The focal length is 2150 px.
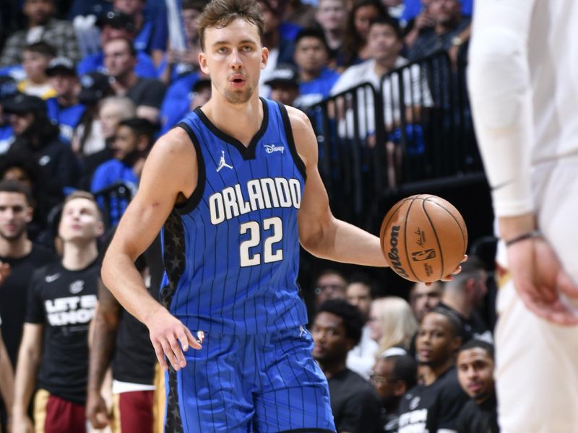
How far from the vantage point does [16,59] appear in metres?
28.5

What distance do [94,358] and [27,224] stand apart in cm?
441

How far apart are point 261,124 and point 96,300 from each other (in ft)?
23.2

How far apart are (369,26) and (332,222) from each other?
10450 millimetres

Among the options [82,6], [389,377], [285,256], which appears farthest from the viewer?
[82,6]

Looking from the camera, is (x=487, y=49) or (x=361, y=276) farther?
(x=361, y=276)

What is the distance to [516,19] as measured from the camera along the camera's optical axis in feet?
16.4

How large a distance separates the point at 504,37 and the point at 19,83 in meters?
21.9

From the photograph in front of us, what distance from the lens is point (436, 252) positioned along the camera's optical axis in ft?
26.2

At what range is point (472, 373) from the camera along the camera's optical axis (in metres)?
12.3

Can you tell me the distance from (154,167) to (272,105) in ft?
3.01

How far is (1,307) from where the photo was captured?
53.3ft

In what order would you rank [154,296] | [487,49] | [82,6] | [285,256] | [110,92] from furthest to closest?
1. [82,6]
2. [110,92]
3. [154,296]
4. [285,256]
5. [487,49]

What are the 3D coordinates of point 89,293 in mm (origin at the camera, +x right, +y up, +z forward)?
(-1411, -544, 15180)

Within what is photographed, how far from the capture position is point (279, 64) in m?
20.4

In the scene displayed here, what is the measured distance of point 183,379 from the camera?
7.68 meters

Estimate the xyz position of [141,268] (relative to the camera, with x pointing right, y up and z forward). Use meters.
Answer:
(-0.88, -0.31, 12.85)

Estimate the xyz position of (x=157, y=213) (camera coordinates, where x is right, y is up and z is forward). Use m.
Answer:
(-0.47, 0.01, 7.64)

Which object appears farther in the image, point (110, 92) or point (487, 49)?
point (110, 92)

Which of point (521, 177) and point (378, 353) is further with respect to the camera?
point (378, 353)

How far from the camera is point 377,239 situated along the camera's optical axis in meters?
8.48

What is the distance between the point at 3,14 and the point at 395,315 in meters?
15.3

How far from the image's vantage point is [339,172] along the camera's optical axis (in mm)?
17781
